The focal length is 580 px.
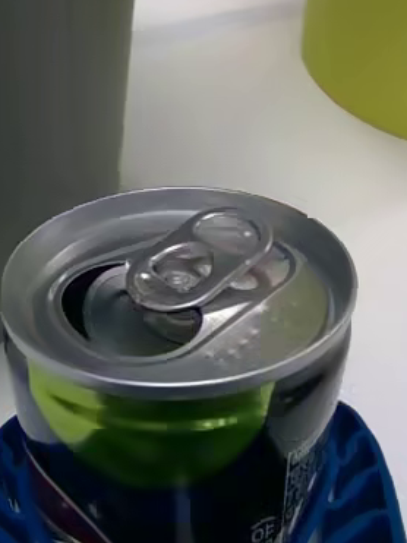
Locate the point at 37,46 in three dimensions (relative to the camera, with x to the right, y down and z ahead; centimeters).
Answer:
(-3.7, -5.0, 12.3)

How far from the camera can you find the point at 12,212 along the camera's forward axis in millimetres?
152

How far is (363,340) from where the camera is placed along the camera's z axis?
205mm

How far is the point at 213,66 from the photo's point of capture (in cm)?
30.6

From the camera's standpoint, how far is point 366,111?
0.280m

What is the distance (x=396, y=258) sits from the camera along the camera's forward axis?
22.9 centimetres

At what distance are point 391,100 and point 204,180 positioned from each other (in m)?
0.098

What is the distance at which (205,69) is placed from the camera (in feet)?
0.996

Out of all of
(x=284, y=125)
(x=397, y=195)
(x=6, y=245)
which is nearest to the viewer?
(x=6, y=245)

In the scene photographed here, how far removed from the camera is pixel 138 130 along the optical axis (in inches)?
10.59

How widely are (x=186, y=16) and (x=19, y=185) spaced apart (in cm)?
23.4

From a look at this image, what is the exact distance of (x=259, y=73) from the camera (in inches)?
11.96

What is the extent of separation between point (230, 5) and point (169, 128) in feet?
0.424

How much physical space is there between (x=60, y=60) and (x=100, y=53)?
0.056 feet

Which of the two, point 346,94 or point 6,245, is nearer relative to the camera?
point 6,245

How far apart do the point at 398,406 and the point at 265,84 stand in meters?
0.181

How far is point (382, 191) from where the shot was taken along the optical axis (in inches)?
9.95

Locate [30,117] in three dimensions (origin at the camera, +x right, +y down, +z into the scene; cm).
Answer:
(-4.2, -3.7, 13.4)

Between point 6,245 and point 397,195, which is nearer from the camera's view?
point 6,245

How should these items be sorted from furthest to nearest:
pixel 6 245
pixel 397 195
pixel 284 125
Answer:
pixel 284 125 > pixel 397 195 > pixel 6 245

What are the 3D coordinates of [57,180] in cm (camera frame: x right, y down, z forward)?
(-4.0, -2.5, 15.7)

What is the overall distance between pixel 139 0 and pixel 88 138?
0.228m
